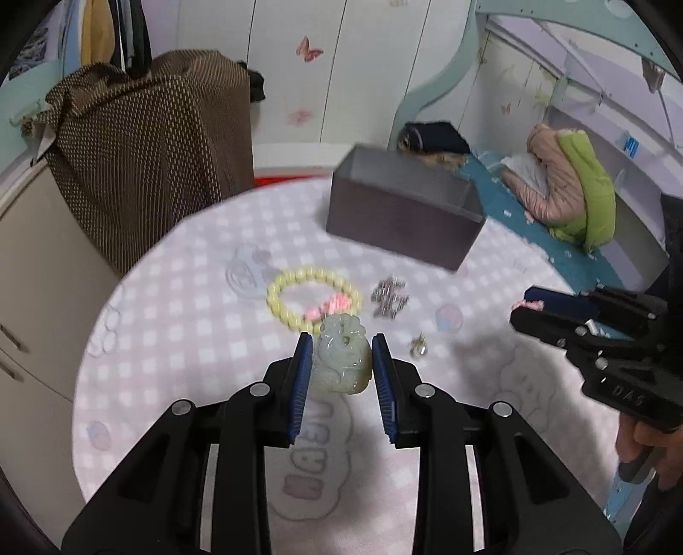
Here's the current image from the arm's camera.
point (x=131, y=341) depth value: 0.152m
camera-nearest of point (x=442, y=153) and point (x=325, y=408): point (x=325, y=408)
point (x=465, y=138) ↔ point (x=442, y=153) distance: 0.437m
